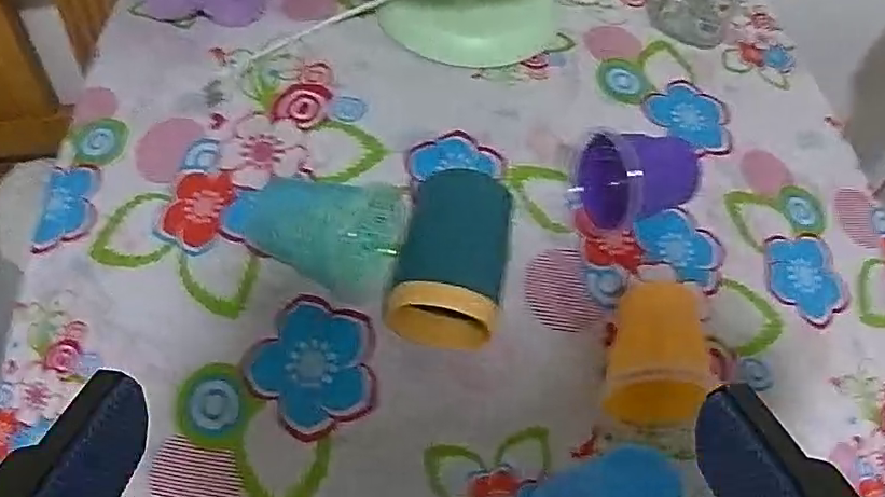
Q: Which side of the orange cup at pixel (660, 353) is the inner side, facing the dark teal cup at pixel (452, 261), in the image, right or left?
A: Left
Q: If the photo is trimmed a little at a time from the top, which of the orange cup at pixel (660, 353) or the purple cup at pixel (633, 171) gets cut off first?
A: The purple cup
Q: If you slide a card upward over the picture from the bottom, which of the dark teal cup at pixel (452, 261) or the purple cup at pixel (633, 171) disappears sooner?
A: The dark teal cup
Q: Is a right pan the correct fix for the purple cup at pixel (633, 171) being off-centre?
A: Yes
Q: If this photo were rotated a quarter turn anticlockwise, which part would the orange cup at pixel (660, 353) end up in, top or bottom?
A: Top
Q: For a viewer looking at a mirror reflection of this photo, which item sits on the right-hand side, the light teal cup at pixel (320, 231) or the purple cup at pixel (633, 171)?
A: The light teal cup
